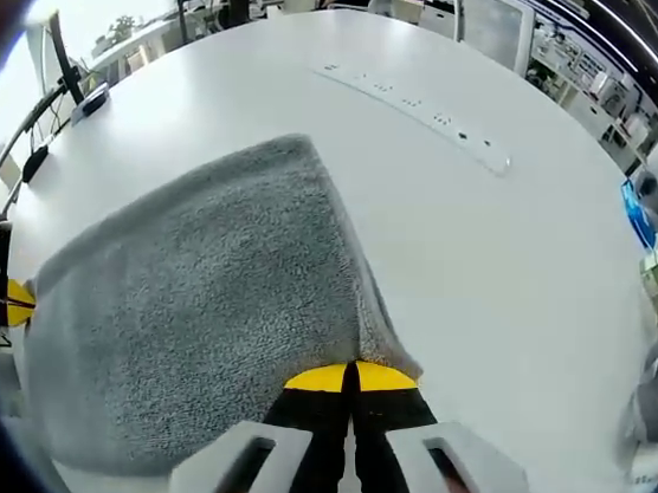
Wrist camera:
The distance between the lens and pixel (x=323, y=78) is 26.6cm.
From the lens, pixel (x=328, y=64) is about 29.2cm away.
The direct distance between pixel (x=328, y=64) and pixel (x=197, y=215) works out to 29.6cm.
In the real scene, pixel (x=323, y=78) and pixel (x=291, y=338) are separated by 29.9cm, point to point.
From the viewpoint of this photo, pixel (x=197, y=215) is 14.3cm away.
The distance from pixel (x=353, y=271) to pixel (x=218, y=302) is 7.2cm.
The estimated depth of pixel (x=353, y=271) from the camera is 12.8cm.
